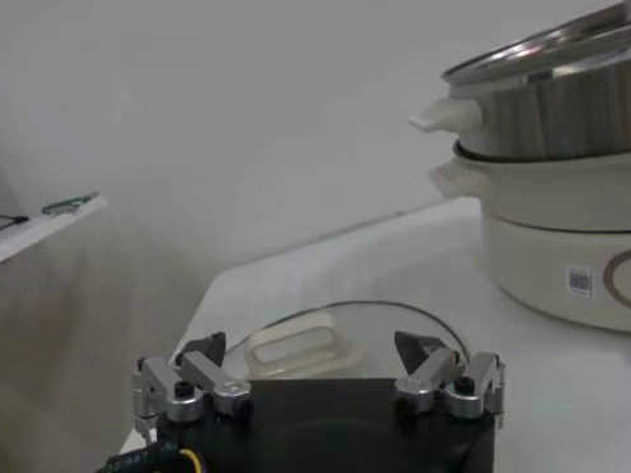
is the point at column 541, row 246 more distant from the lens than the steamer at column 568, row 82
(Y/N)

Y

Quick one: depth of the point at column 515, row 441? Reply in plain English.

The point at column 515, row 441 appears at a camera distance of 0.278m.

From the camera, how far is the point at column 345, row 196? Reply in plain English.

From where the picture was taken, the point at column 345, row 196 is about 0.738m away.

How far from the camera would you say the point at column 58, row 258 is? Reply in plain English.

Along the camera's viewing axis, the point at column 58, row 258 is 0.799m out.

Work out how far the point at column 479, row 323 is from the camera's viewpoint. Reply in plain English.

As far as I can tell, the point at column 479, row 323 is 0.401m from the camera.

